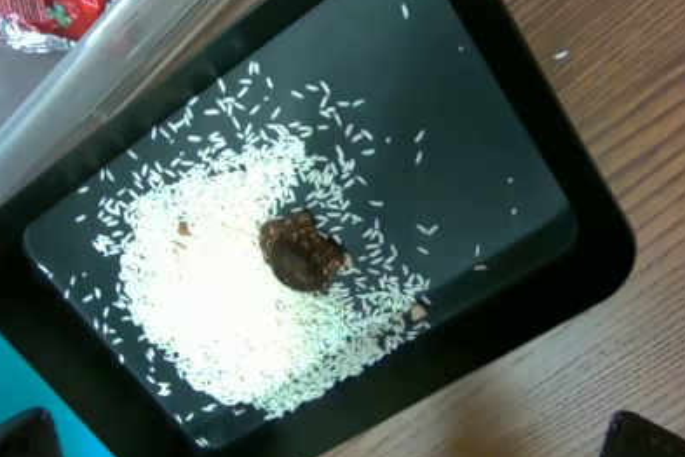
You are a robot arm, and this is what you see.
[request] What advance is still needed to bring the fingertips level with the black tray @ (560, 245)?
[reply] Approx. 0.184 metres.
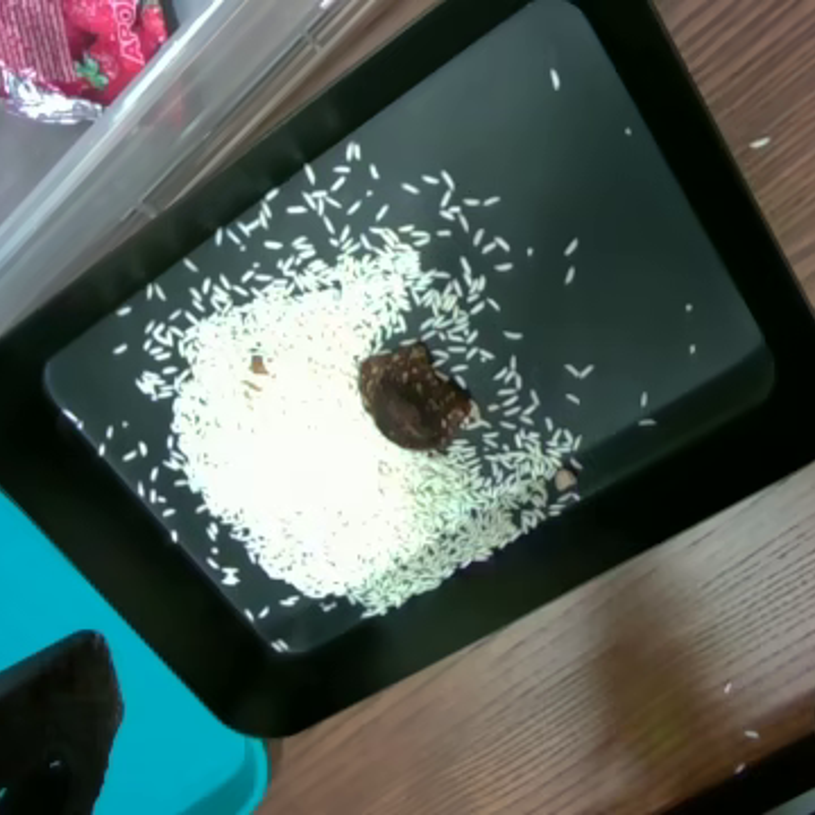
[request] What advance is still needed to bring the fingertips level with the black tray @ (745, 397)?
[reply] Approx. 0.187 metres.
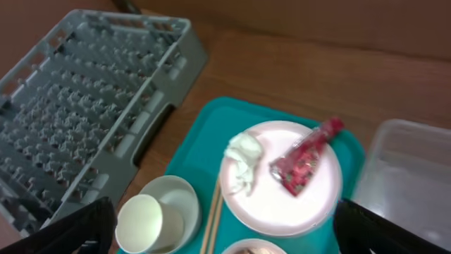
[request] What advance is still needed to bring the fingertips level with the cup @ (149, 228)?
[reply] Approx. 0.153 metres.
